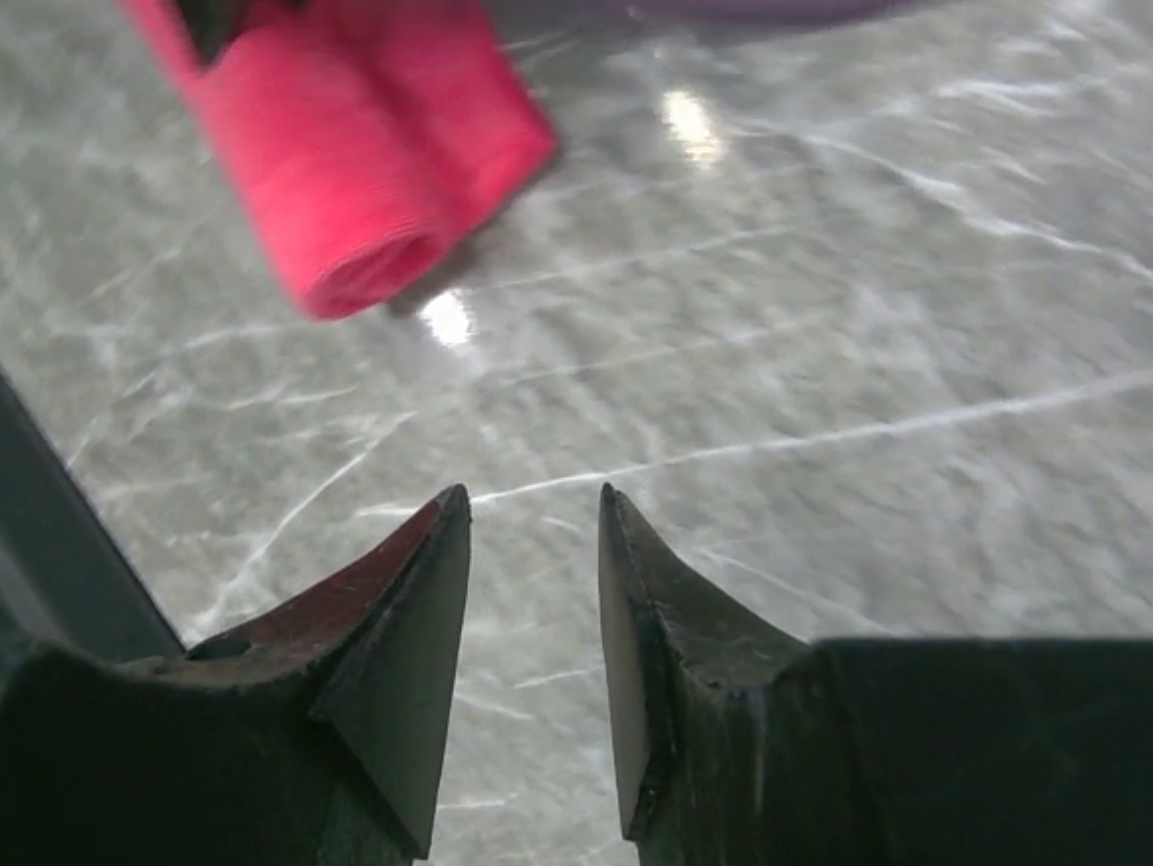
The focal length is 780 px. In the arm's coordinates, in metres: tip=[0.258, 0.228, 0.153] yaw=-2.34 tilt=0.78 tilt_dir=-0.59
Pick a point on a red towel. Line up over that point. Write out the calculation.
Red towel: pixel (373, 127)
Spot straight below the gripper: (615, 417)
Gap right in the image ≈ -0.073 m
Gap up in the image ≈ 0.097 m
Image right, in the arm's axes = (cos(yaw), sin(yaw)) = (cos(-2.34), sin(-2.34)) = (-0.696, -0.718)
Image up, in the arm's axes = (-sin(yaw), cos(yaw)) = (0.718, -0.696)
Move = gap right * image right + gap up * image up = -0.073 * (-0.696, -0.718) + 0.097 * (0.718, -0.696) = (0.120, -0.015) m
Target = tip + move = (0.258, 0.228) + (0.120, -0.015) = (0.378, 0.213) m
Length of the move = sqrt(0.120^2 + (-0.015)^2) = 0.121 m
Lined up to begin with (within 0.02 m)? 0.121 >= 0.02, so no
